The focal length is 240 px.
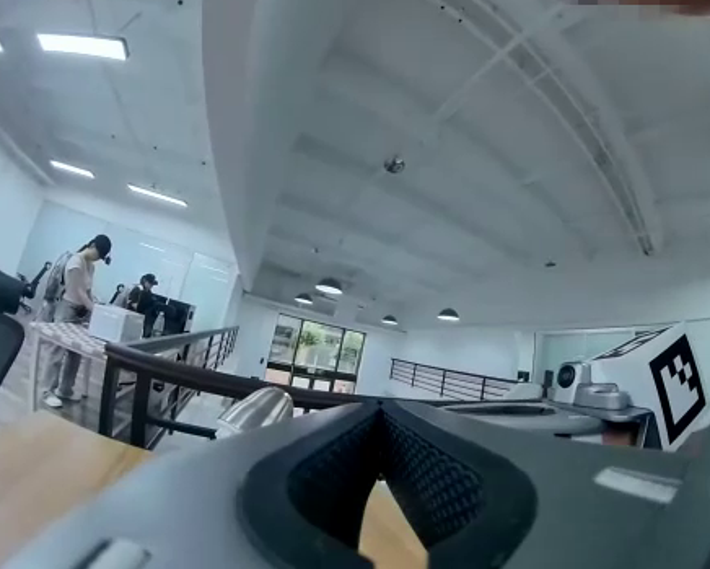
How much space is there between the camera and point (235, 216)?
2.232 m

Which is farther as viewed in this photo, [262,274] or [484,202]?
[262,274]

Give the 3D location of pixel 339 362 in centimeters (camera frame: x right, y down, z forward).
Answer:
(-42.5, 206.5, 634.8)

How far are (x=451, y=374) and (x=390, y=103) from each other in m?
6.186

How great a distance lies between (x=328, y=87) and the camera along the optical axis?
85.72 inches

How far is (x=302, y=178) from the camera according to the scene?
12.784 ft

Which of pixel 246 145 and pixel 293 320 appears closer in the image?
pixel 246 145

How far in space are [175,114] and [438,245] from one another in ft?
17.109

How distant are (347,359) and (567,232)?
575.4 centimetres

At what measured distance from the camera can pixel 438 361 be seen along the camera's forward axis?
20.994ft

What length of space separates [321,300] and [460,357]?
13.179 ft

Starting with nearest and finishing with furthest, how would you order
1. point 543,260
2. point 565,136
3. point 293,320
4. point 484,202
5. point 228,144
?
point 228,144
point 565,136
point 484,202
point 543,260
point 293,320

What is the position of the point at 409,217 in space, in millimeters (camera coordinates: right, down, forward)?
(982, -1225, 4318)

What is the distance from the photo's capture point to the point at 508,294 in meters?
5.268

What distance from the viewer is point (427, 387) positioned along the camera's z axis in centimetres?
617.0

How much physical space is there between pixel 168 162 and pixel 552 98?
5.840 metres

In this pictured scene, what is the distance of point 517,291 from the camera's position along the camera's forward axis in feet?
16.823

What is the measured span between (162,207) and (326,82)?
459.9cm

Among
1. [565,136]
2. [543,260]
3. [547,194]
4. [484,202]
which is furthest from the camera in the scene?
[543,260]

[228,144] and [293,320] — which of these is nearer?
[228,144]

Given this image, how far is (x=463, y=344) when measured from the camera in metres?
6.131

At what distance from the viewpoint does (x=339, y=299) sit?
657.6cm

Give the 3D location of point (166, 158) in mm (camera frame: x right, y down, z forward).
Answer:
(-3561, -2322, 3774)
